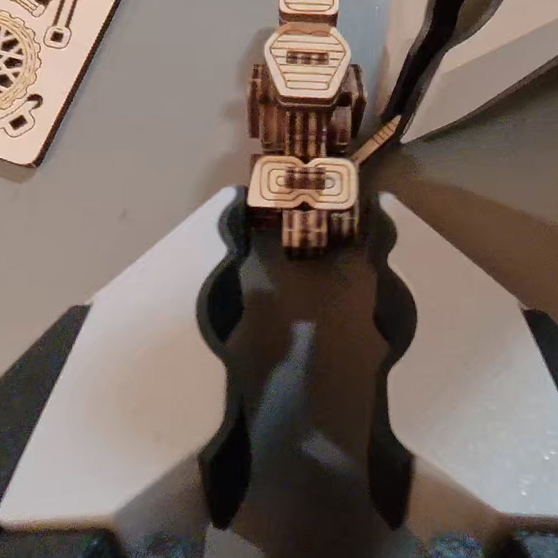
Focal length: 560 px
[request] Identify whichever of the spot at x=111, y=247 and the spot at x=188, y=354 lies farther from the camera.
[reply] the spot at x=111, y=247
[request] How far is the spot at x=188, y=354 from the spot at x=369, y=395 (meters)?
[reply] about 0.072 m
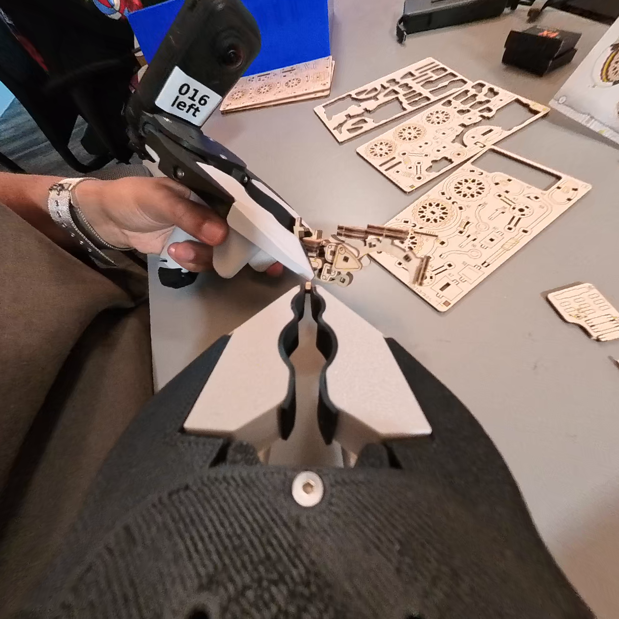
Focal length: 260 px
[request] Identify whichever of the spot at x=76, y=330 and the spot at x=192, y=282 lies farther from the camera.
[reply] the spot at x=192, y=282
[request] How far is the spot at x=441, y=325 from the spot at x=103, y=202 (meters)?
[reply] about 0.269 m
